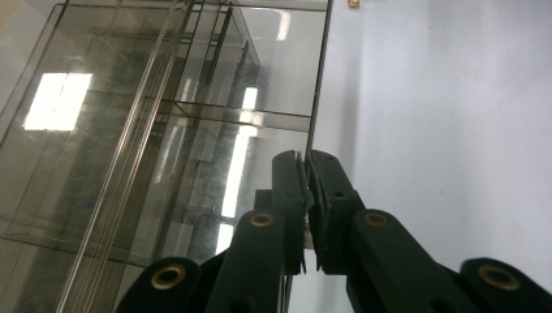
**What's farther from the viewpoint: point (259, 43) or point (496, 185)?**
point (259, 43)

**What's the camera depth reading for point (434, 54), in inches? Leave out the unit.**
8.5

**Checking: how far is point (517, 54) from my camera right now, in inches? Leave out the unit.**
8.2

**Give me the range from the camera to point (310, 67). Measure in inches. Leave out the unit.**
8.9

